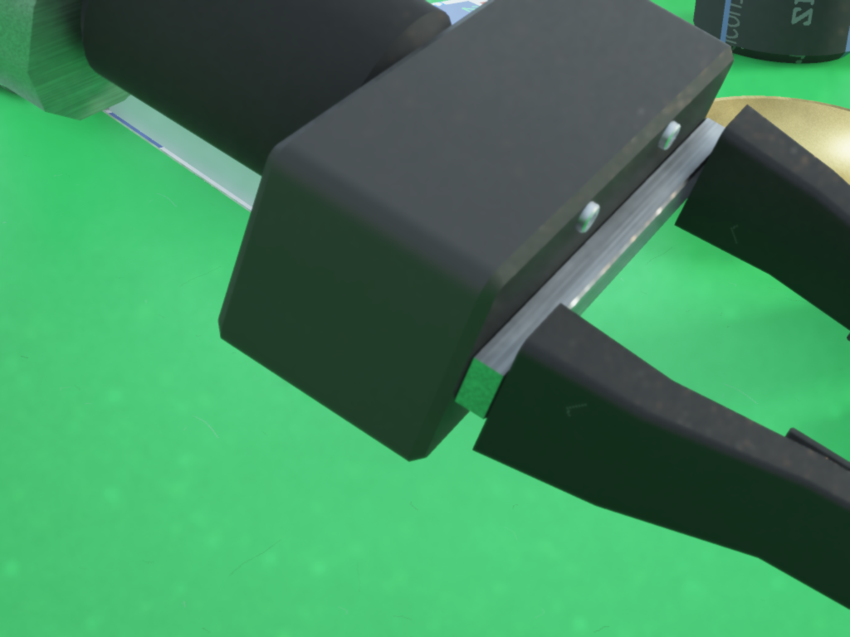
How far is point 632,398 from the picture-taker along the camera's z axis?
0.771 ft

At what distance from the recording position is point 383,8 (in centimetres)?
27.4

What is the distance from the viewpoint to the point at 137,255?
600 mm

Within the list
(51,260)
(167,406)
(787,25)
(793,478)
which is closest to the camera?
(793,478)

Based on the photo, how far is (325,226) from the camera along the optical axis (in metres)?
0.24

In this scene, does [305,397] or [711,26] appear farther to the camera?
[711,26]

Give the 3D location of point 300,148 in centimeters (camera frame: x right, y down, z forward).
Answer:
(-1.8, -2.4, 23.9)

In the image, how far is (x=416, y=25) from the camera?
27.4 centimetres

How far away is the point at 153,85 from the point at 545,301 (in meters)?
0.08

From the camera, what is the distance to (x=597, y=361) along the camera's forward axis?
0.780 feet

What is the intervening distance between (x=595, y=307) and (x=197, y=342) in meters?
0.14

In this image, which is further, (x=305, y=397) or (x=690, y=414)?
(x=305, y=397)

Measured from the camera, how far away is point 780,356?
0.56 metres

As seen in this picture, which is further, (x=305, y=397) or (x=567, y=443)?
(x=305, y=397)

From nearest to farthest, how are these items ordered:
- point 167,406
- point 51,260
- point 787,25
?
point 167,406 → point 51,260 → point 787,25

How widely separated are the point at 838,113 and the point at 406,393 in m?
0.50

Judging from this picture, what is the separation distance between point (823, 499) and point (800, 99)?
499 mm

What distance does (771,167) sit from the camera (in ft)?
0.97

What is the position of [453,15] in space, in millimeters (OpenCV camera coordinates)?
(14, -143, 793)

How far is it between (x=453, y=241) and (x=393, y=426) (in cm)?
3.3

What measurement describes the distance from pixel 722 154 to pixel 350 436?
22.3 centimetres

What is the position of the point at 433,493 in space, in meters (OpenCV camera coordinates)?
(0.002, 0.049, 0.473)

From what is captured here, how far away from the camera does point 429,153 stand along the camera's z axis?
0.813ft
